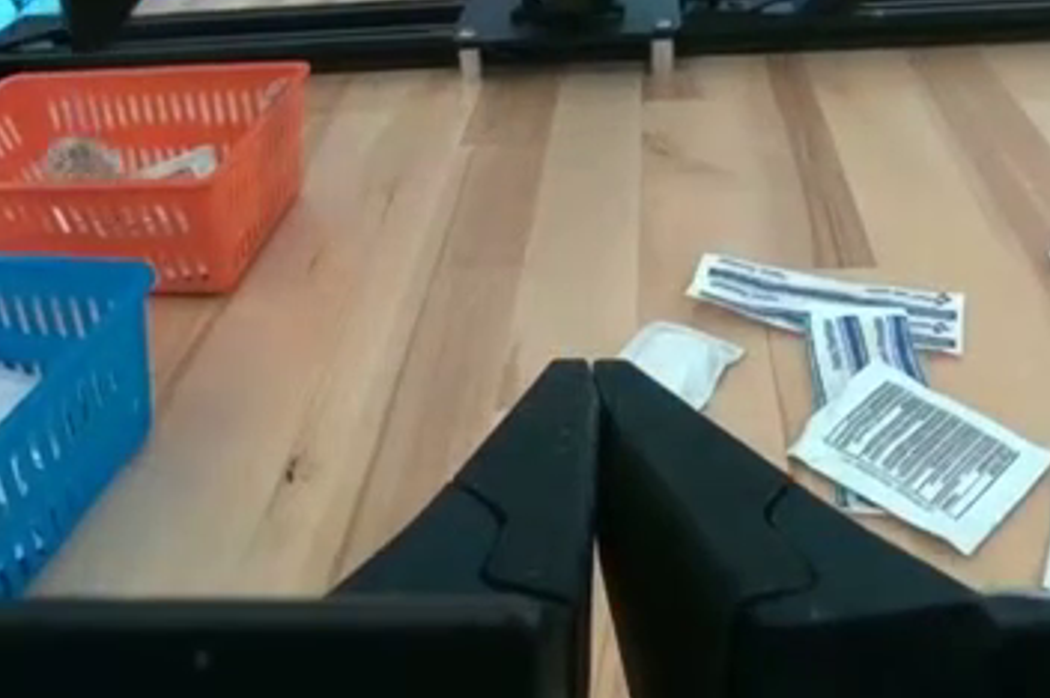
Is it wrong to say that the white printed packet located at x=896, y=439 sits left of the small white packet located at x=684, y=356 from the camera's point of view?
Yes.
If the white printed packet located at x=896, y=439 started tipping sideways toward the small white packet located at x=684, y=356, which side of the white printed packet located at x=896, y=439, left or right as the camera sees it, would need a brace?
Left.
